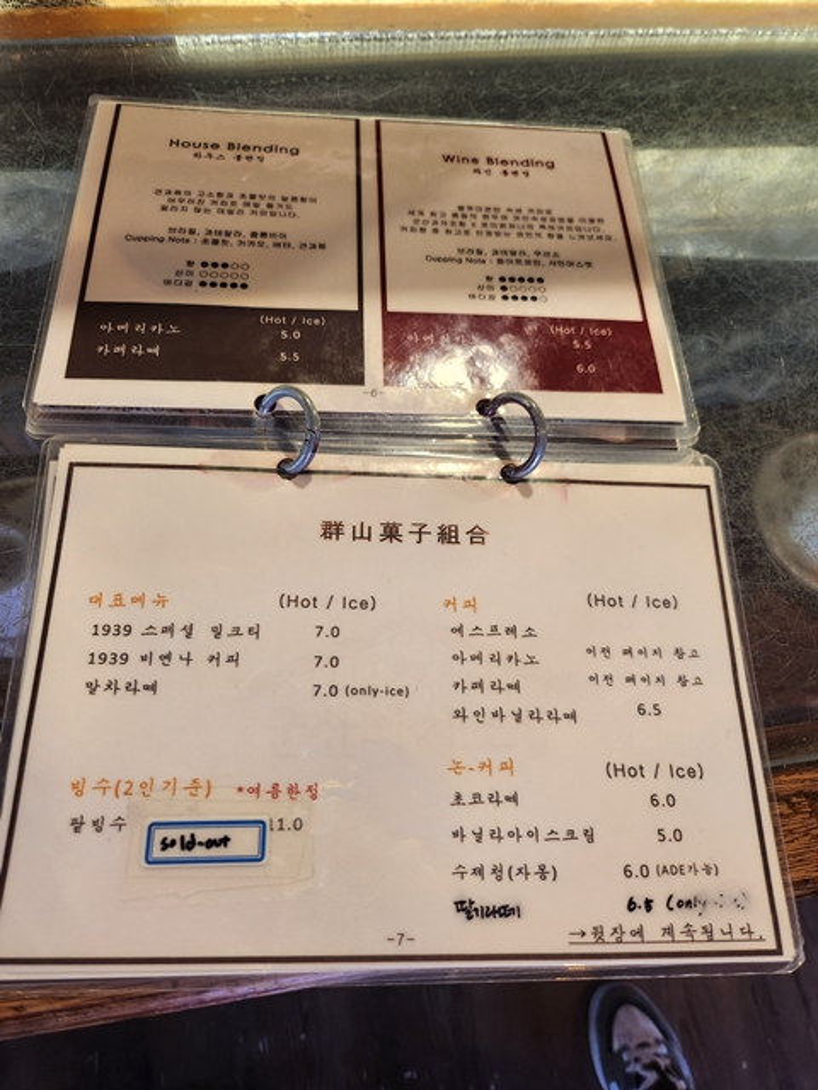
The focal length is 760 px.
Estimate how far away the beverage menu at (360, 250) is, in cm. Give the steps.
Edge pixels: (53, 279), (667, 291)
Actual span ≈ 22.3 cm
Apparent span = sqrt((667 - 53)^2 + (291 - 279)^2) = 614 px
Depth = focal length * actual span / apparent span = 760 * 22.3 / 614 = 27.6 cm
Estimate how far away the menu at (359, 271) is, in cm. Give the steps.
Edge pixels: (42, 322), (677, 330)
Actual span ≈ 23.1 cm
Apparent span = sqrt((677 - 42)^2 + (330 - 322)^2) = 635 px
Depth = focal length * actual span / apparent span = 760 * 23.1 / 635 = 27.6 cm
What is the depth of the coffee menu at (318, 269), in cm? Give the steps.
Edge pixels: (49, 282), (666, 290)
Actual span ≈ 22.4 cm
Apparent span = sqrt((666 - 49)^2 + (290 - 282)^2) = 617 px
Depth = focal length * actual span / apparent span = 760 * 22.4 / 617 = 27.6 cm
